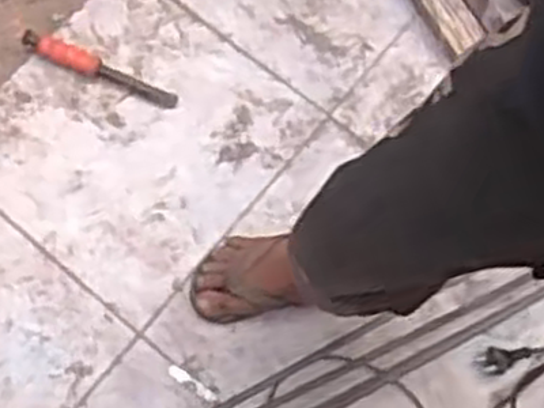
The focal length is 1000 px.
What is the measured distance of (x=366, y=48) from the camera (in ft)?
4.787

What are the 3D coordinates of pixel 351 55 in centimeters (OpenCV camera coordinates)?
(11.3, -21.6, 145.6)

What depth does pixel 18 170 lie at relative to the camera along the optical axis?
4.466ft

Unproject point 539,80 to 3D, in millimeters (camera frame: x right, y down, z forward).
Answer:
(173, -82, 677)

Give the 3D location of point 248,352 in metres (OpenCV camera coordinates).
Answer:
(-0.033, 0.190, 1.316)

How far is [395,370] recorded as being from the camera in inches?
50.43

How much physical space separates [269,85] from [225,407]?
0.458 metres

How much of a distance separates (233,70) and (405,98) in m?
0.247

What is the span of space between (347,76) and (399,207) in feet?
2.255

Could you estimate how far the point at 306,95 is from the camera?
1.437 m

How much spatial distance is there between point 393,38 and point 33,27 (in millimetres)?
525

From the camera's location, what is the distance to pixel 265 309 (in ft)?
4.348

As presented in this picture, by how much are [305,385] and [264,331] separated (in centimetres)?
9.2

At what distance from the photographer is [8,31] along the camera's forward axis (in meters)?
1.430

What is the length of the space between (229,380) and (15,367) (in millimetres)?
274

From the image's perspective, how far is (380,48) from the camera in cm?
146.0

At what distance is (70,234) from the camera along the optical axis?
134.2 cm

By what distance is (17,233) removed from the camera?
1.338m
